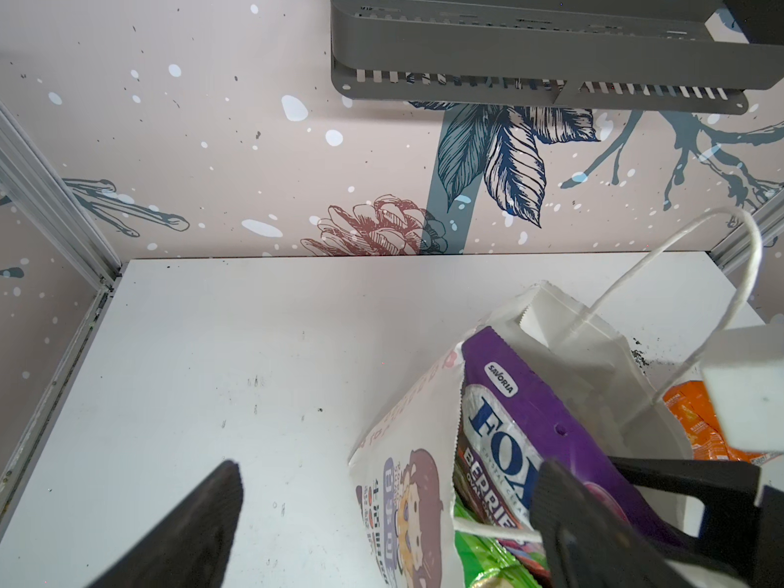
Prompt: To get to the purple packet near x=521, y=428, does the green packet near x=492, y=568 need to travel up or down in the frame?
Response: up

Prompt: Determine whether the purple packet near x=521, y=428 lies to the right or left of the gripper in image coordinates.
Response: right

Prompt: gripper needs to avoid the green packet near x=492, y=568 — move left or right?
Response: left

